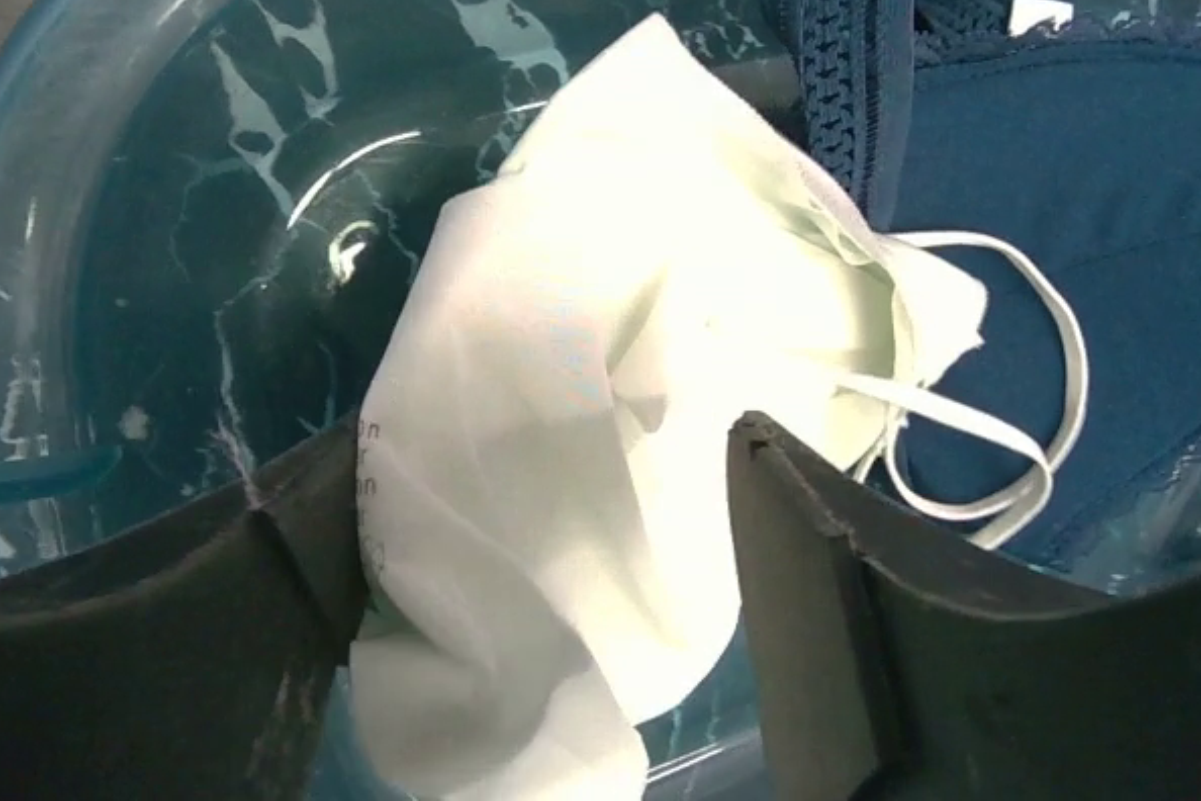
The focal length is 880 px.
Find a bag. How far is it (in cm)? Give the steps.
Pixel: (666, 290)
Opposite edges: (362, 738), (869, 231)
Size in pixels = sqrt((869 - 362)**2 + (738 - 231)**2) = 717 px
True size ~ 12.5 cm
Depth = focal length * true size / size in pixels = 880 * 12.5 / 717 = 15.3 cm
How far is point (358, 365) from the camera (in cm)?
20.1
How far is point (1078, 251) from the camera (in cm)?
21.4
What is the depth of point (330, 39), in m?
0.190
